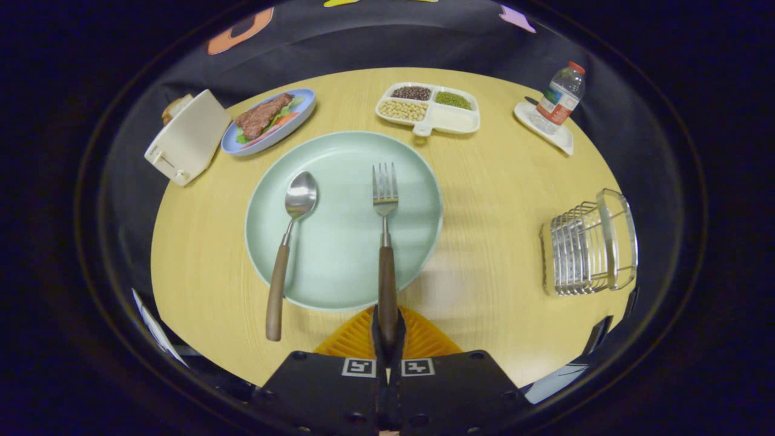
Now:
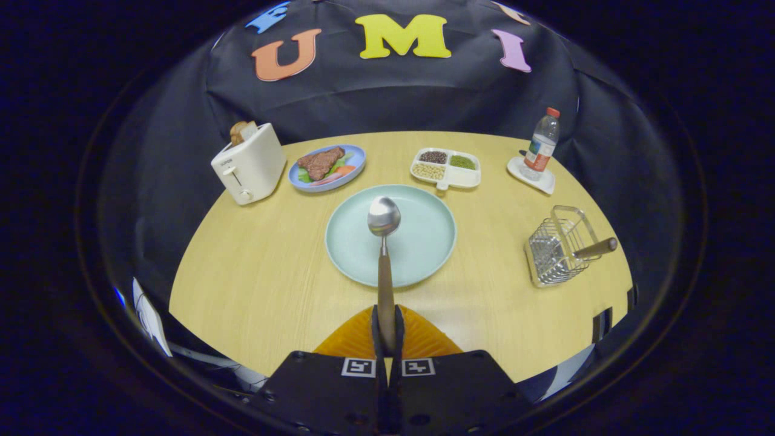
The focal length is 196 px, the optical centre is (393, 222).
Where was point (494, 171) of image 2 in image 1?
[498, 114]
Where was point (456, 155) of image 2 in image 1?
[444, 91]
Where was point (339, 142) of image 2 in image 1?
[291, 88]
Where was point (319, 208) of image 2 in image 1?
[253, 175]
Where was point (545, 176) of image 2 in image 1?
[562, 132]
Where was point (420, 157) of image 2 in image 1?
[392, 93]
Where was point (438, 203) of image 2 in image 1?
[413, 157]
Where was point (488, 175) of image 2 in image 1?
[490, 118]
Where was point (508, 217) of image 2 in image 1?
[520, 181]
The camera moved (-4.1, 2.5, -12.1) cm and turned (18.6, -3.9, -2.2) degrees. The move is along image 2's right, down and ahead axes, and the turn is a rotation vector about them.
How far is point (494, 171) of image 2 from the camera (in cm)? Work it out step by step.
Match in image 1: (498, 114)
Lens distortion: too large to triangulate
Depth ≈ 43.1 cm
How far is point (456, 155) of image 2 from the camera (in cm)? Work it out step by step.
Match in image 1: (444, 91)
Lens distortion: too large to triangulate
Depth ≈ 46.8 cm
